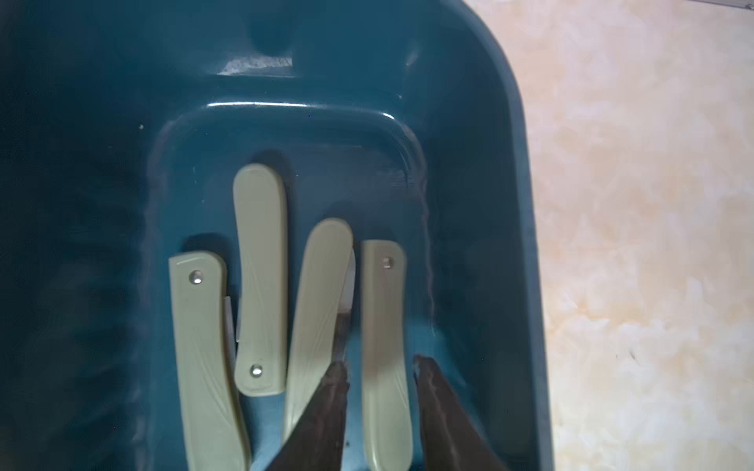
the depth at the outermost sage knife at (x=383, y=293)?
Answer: 5 in.
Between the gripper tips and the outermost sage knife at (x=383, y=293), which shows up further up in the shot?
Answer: The outermost sage knife at (x=383, y=293).
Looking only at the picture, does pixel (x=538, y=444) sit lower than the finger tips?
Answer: Yes.
